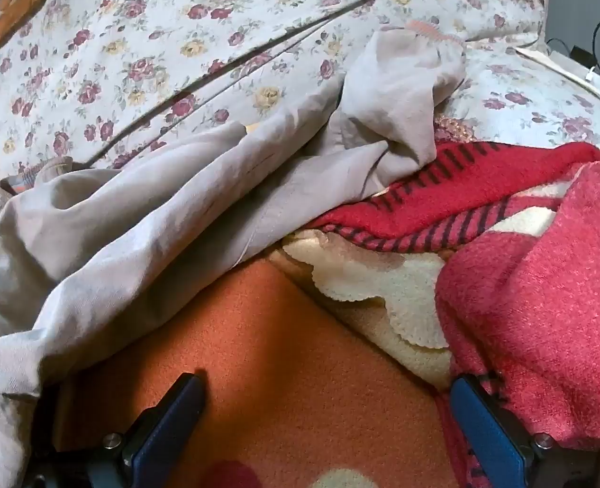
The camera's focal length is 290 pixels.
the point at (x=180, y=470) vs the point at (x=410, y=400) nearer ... point at (x=180, y=470)
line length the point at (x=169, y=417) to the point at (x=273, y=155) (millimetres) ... 115
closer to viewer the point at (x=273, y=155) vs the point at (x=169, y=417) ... point at (x=169, y=417)
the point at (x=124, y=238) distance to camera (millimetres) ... 84
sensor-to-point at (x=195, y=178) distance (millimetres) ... 106
